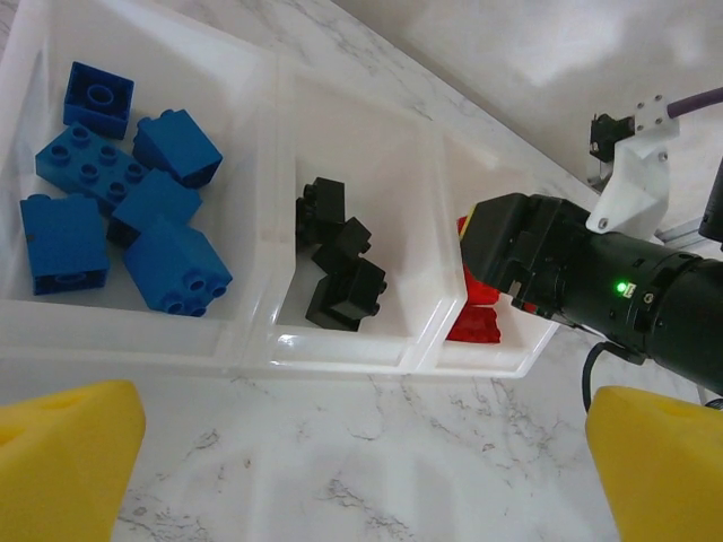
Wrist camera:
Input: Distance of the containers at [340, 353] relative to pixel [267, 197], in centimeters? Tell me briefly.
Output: The real-world distance between pixel [267, 197] and the containers at [340, 353] is approximately 10.3 centimetres.
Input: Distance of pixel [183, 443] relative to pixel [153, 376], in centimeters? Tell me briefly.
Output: The real-world distance between pixel [153, 376] and pixel [183, 443] is approximately 4.0 centimetres.
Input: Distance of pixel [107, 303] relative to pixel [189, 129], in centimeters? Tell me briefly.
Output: The real-world distance between pixel [189, 129] and pixel [107, 303] is approximately 11.2 centimetres.
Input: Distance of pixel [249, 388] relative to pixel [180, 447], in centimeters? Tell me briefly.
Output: The real-world distance between pixel [180, 447] and pixel [249, 388] is approximately 4.9 centimetres.
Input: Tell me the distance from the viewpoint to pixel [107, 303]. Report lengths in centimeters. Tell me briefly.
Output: From the viewpoint of this photo, pixel [107, 303] is 23.6 centimetres away.
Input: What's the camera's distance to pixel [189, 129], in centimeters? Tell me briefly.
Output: Pixel [189, 129] is at a depth of 26.6 centimetres.
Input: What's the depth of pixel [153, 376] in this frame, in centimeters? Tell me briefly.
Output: The depth of pixel [153, 376] is 24.3 centimetres.
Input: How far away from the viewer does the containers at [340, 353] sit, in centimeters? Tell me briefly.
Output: The distance from the camera to the containers at [340, 353] is 26.6 centimetres.
